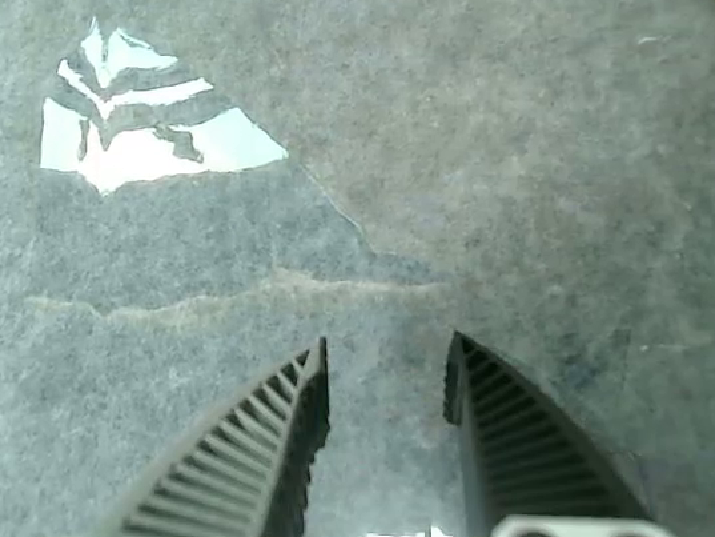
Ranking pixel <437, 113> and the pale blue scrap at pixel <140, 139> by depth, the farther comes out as the pale blue scrap at pixel <140, 139>.
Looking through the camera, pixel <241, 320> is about 15.8 centimetres away.
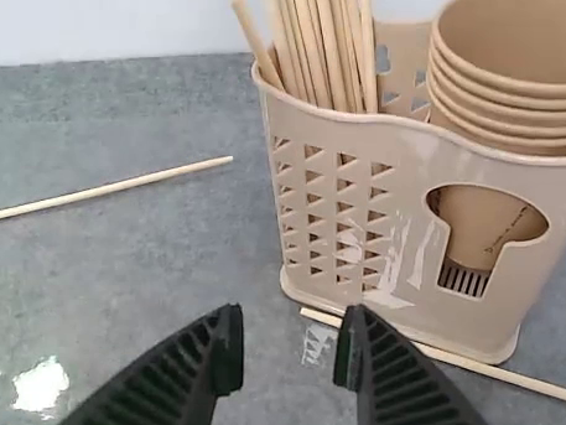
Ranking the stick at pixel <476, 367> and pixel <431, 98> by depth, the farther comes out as the stick at pixel <476, 367>.
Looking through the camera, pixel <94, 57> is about 52.5 centimetres away.
